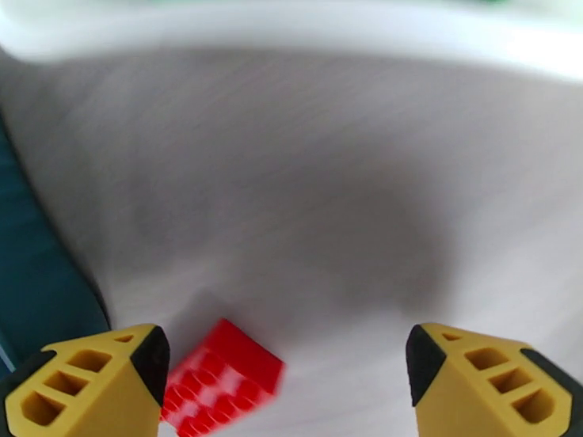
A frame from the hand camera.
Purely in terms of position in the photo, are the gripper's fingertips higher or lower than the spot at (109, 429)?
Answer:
Higher.
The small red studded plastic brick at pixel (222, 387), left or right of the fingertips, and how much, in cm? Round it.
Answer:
Left 2 centimetres.
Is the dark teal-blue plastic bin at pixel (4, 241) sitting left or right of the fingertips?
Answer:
Left.
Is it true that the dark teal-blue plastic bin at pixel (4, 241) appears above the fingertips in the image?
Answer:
Yes.
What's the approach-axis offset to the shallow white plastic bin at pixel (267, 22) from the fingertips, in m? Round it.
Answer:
About 0.04 metres.
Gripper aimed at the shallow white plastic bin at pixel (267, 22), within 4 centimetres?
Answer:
No.
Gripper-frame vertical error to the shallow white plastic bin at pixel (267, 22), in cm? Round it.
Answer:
Up 9 centimetres.
